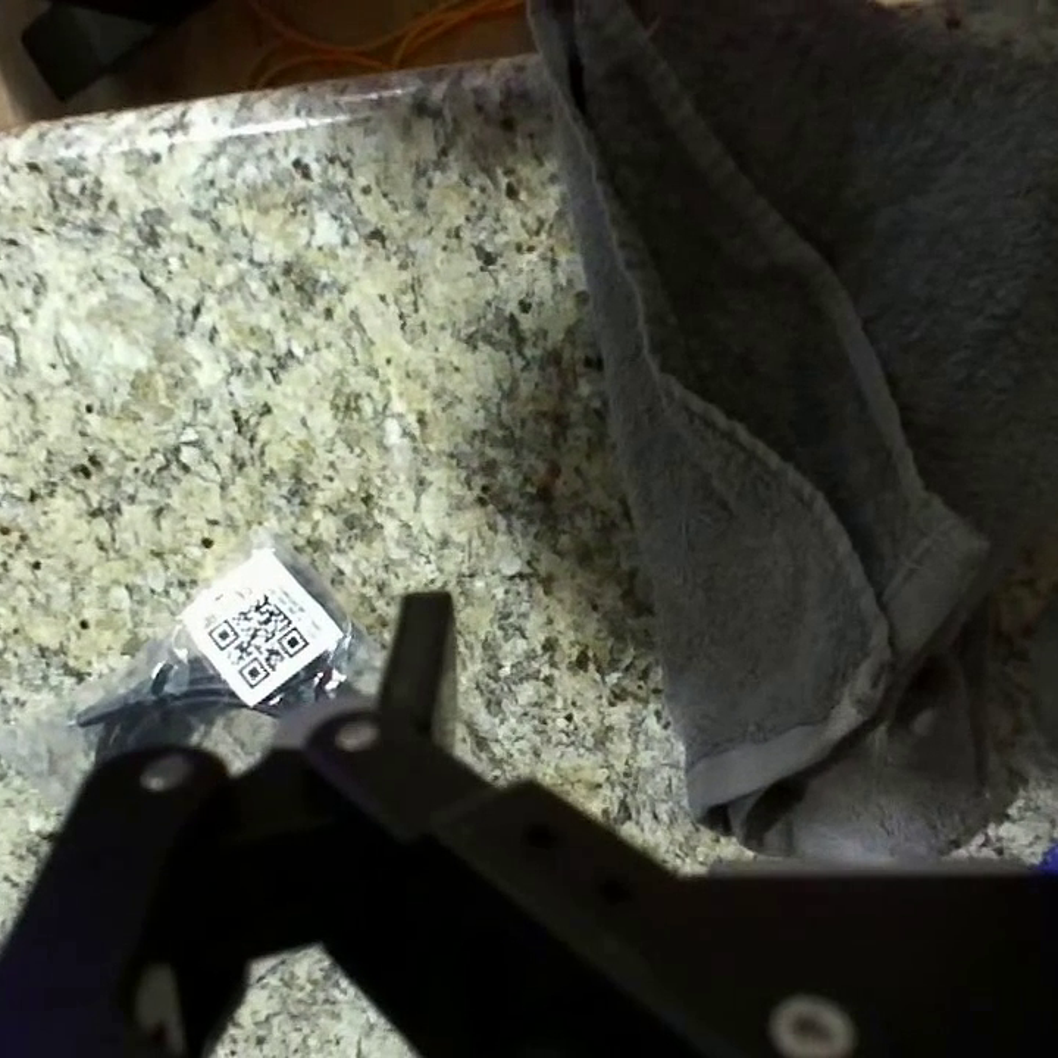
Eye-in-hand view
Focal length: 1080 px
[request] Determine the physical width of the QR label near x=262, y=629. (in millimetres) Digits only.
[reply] 51
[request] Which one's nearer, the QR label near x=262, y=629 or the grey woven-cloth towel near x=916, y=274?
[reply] grey woven-cloth towel
